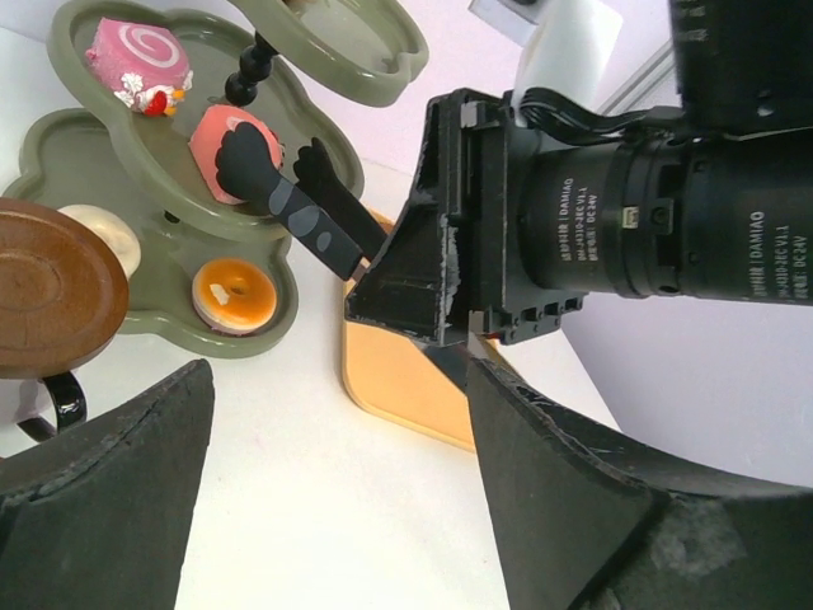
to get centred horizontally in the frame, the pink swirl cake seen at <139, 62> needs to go right.
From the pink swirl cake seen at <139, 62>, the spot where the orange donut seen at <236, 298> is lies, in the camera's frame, 3.9 centimetres right, 14.3 centimetres down and 11.0 centimetres forward.
